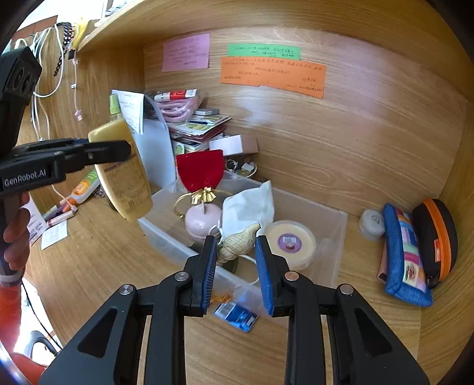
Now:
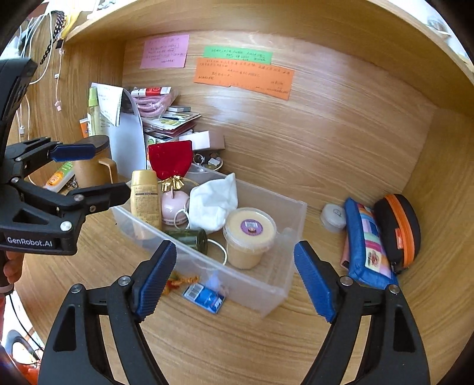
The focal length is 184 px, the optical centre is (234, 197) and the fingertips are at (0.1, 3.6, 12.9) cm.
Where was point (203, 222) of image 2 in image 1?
[237, 237]
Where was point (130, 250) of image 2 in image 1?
[159, 264]
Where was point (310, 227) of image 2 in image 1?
[348, 235]
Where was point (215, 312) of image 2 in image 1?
[246, 331]
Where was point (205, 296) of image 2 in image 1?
[237, 314]
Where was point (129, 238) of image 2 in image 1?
[157, 250]
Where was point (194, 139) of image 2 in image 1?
[225, 145]
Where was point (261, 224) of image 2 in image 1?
[300, 239]
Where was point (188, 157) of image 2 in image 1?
[219, 167]
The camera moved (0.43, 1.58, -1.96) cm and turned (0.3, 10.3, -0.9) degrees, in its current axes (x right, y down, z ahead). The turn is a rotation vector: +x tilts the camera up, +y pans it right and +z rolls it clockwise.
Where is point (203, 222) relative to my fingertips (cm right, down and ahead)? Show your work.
Same point in image 1: (237, 237)
Lens distortion: small
Without the rotation = (237, 237) rotated by (-0.3, -10.3, 0.9) degrees = (203, 238)
Shift in y = 238 - 222 = 16 px
Pixels from centre = 238 - 197 = 41 px
Depth = (focal length × move down - pixels from centre × move ahead) / shift = (184 × 1.58 - 41 × (-1.96)) / 16 = (290.72 - (-80.36)) / 16 = 371.08 / 16 = 23.2 cm
Right of the camera ≈ -4.0 cm
Down from the camera ≈ 3.3 cm
From the fingertips = (right, down, depth) - fingertips = (-4.0, 3.3, 23.2) - (0.1, 3.6, 12.9) = (-4.1, -0.3, 10.3) cm
If I closed now, would that point be between the fingertips? no
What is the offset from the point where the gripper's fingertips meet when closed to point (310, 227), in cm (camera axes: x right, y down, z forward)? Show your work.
Same point in image 1: (348, 235)
Lens distortion: too large to triangulate
Depth ≈ 34.3 cm
Right of the camera ≈ 15.3 cm
Down from the camera ≈ 6.1 cm
From the fingertips = (right, down, depth) - fingertips = (15.3, 6.1, 34.3) - (0.1, 3.6, 12.9) = (15.2, 2.5, 21.4) cm
If I closed now, would that point be between the fingertips? no
